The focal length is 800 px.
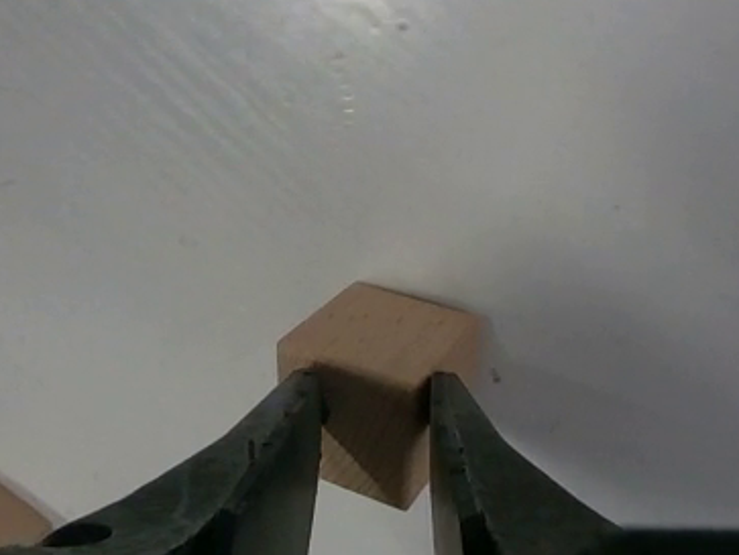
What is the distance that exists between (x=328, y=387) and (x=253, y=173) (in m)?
0.050

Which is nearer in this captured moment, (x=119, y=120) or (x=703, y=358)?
(x=703, y=358)

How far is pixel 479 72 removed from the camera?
14.5 cm

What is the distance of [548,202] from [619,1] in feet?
0.125

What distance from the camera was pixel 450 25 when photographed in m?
0.143

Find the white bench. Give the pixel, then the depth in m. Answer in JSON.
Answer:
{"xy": [652, 51], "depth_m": 0.134}

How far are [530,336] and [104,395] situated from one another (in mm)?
115

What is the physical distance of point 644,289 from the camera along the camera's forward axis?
0.501 ft

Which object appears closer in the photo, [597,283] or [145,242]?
[597,283]

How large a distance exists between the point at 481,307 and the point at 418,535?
6.8 centimetres

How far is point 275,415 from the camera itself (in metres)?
0.118

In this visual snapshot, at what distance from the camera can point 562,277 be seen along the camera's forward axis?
157 mm

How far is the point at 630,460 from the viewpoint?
0.557 feet

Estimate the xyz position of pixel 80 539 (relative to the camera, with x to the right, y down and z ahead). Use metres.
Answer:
(-0.027, 0.024, 0.074)

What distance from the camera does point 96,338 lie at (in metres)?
0.205

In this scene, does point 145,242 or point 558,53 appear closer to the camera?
point 558,53

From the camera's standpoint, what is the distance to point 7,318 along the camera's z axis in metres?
0.212

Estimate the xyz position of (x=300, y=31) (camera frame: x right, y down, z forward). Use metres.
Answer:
(-0.013, -0.047, 0.153)
